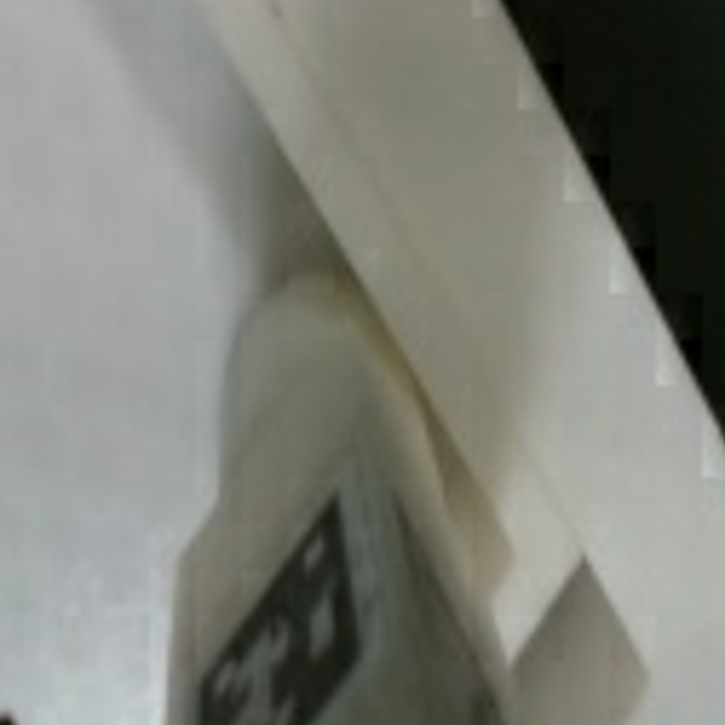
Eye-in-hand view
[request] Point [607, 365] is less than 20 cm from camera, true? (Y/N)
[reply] Y
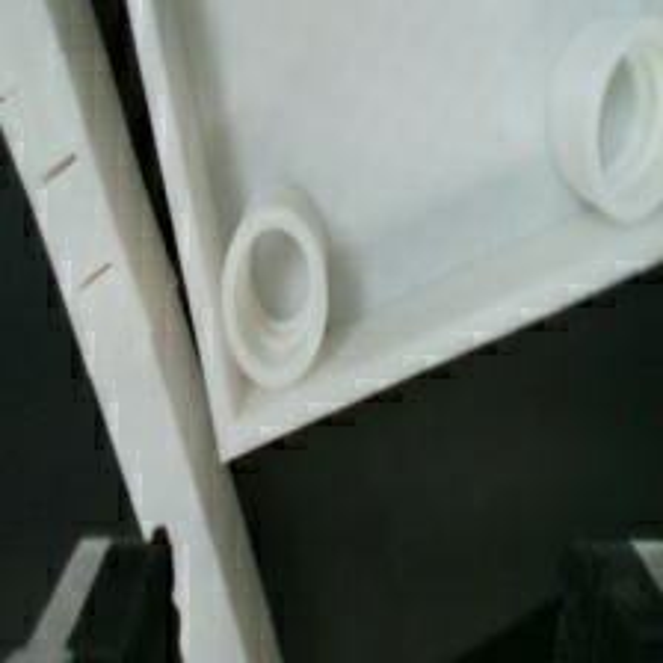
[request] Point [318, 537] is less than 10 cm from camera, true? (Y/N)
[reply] N
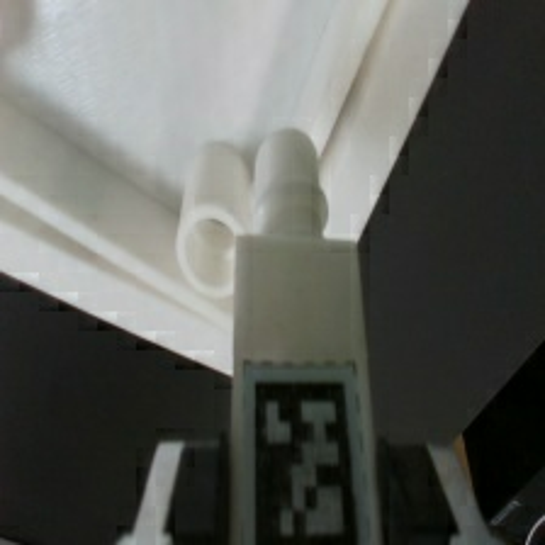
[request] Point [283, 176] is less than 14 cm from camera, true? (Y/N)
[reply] Y
